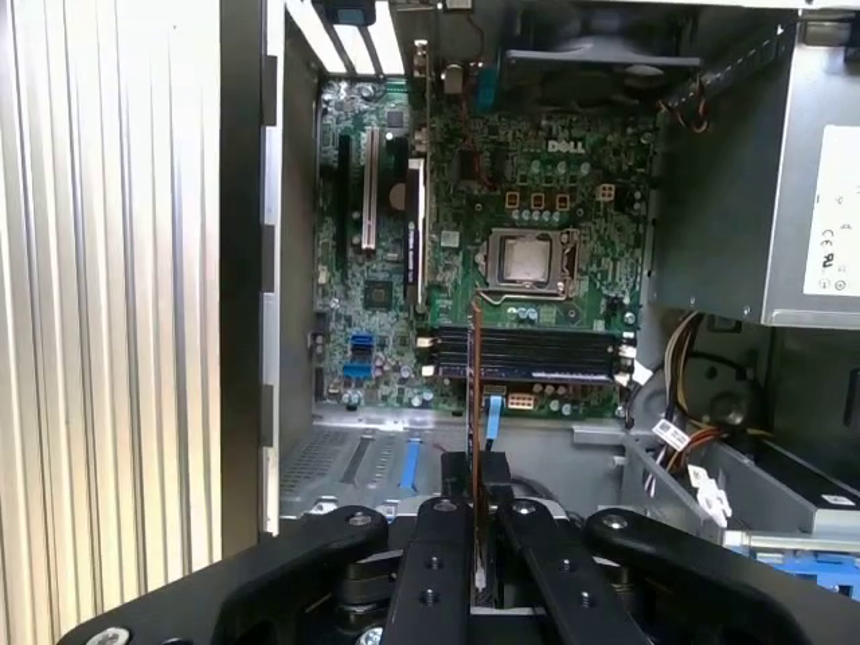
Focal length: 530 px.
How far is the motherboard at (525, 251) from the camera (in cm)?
39.5
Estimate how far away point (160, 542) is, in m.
0.444
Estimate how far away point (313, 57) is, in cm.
35.1
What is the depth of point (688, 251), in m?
0.340
